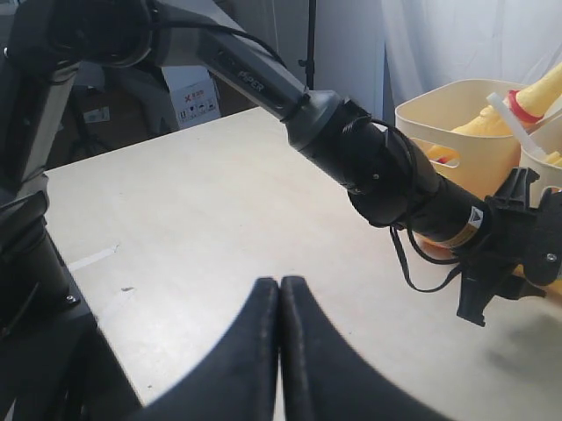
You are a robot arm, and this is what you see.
Between the spot at pixel (559, 167) and the spot at pixel (342, 39), the lens is nearest to the spot at pixel (559, 167).
The estimated depth of the spot at pixel (27, 239) from the camera is 18.1 inches.
Between the spot at pixel (484, 194) and the spot at pixel (407, 357), the one that comes first in depth is the spot at pixel (407, 357).
The estimated distance from the spot at pixel (253, 136) to the spot at pixel (484, 194) is 21.2 inches.
The distance from the camera to the spot at pixel (253, 136) comes out to 38.7 inches.
Along the camera's viewing axis, the spot at pixel (367, 95) is 58.1 inches out.
